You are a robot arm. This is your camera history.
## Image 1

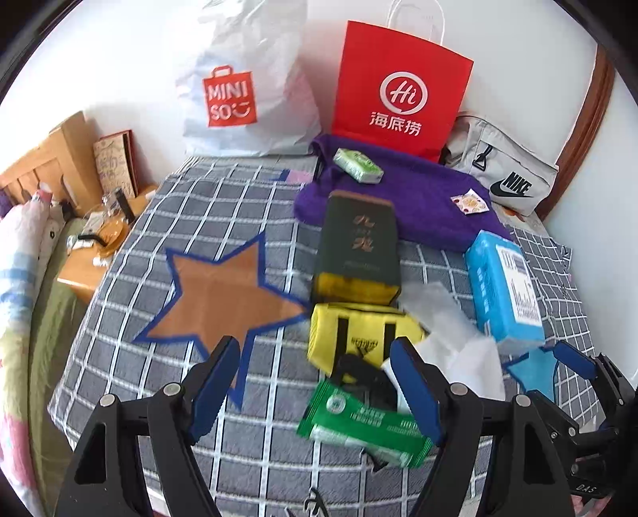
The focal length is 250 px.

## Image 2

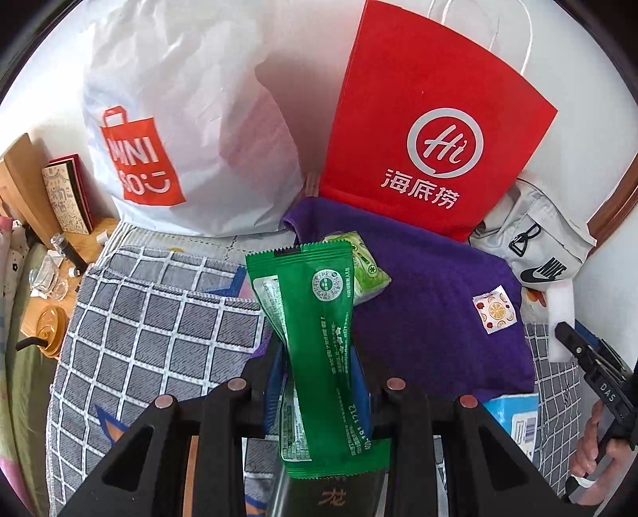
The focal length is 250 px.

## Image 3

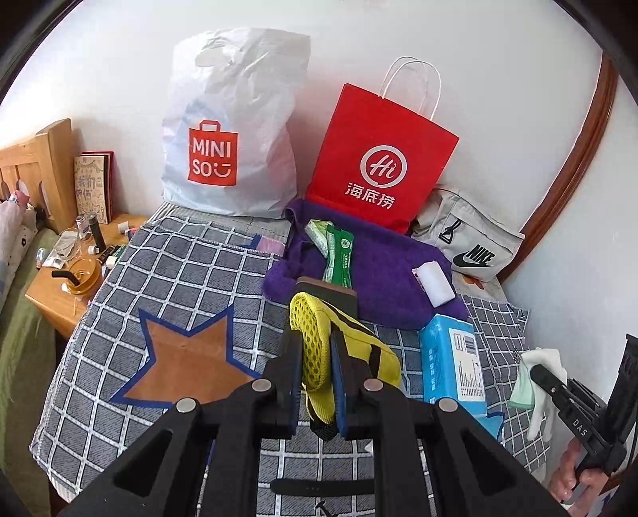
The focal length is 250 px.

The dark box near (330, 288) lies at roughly 30 centimetres from the camera.
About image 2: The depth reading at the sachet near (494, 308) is 28 centimetres.
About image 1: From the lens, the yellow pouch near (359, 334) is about 22 centimetres away.
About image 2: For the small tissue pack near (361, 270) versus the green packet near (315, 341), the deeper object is the small tissue pack.
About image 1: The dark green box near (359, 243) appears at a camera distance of 23 centimetres.
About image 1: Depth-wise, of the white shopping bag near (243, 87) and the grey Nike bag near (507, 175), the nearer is the white shopping bag.
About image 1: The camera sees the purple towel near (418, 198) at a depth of 38 centimetres.
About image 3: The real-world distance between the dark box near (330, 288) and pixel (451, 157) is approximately 47 centimetres.
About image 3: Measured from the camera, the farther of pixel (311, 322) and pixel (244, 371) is pixel (244, 371).
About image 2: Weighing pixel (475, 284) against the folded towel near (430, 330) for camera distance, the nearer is the folded towel near (430, 330).
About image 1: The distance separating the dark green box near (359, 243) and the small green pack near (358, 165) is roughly 19 centimetres.
